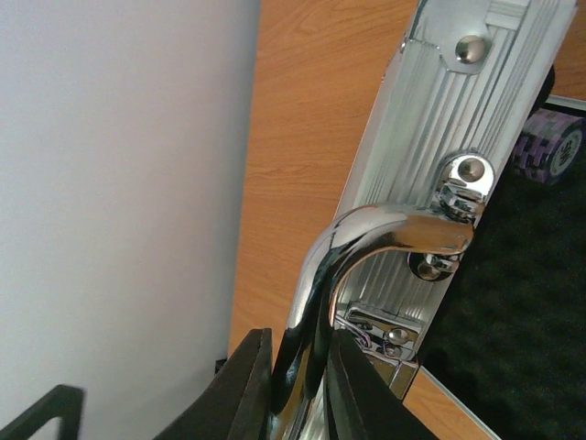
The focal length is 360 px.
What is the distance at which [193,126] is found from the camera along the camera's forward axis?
22.23 inches

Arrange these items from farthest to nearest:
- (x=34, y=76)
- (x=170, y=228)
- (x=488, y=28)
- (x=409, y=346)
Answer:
(x=170, y=228)
(x=34, y=76)
(x=409, y=346)
(x=488, y=28)

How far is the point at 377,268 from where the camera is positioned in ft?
0.34

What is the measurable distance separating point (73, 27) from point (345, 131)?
14.95 inches

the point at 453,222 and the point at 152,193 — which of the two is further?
the point at 152,193

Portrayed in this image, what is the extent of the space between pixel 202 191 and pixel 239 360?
21.21 inches

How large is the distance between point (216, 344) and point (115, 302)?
0.19 meters

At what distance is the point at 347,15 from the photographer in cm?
38.9

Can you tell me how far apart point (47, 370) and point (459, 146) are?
0.59 metres

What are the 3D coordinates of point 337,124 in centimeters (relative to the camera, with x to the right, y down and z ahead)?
(4.9, -10.5, 39.8)

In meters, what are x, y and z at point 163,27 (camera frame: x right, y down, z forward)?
(-0.190, -0.280, 0.520)

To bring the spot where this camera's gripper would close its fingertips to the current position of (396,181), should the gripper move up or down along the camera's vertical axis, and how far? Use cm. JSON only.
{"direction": "up", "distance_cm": 4.4}

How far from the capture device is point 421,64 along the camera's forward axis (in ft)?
0.28

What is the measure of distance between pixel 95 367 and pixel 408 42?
0.60 metres

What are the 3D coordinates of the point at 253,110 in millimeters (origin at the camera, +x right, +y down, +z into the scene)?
(-62, -167, 551)

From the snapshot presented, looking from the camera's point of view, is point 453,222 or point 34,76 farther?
point 34,76

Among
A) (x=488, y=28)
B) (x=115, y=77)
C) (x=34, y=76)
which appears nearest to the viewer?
(x=488, y=28)

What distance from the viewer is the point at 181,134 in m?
0.56

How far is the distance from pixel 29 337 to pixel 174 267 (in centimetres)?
20.7

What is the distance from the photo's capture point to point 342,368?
0.07 m

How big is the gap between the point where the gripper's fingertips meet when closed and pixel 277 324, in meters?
0.40

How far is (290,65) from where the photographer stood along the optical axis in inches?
18.60

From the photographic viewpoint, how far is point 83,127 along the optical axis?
479 mm

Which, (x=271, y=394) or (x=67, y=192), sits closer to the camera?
(x=271, y=394)

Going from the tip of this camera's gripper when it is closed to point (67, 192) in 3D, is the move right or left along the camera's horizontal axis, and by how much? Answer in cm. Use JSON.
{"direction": "left", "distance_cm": 30.4}

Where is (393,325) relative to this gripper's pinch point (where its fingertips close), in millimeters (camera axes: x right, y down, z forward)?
(28, -3, 8)

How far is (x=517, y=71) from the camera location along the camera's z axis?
83 mm
